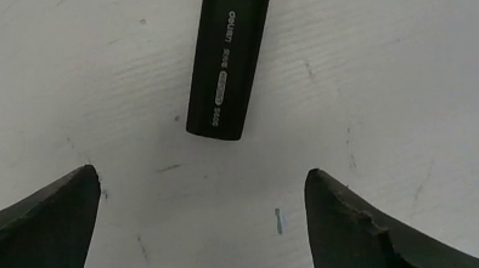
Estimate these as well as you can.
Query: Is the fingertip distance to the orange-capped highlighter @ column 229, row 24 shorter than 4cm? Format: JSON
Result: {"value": false}
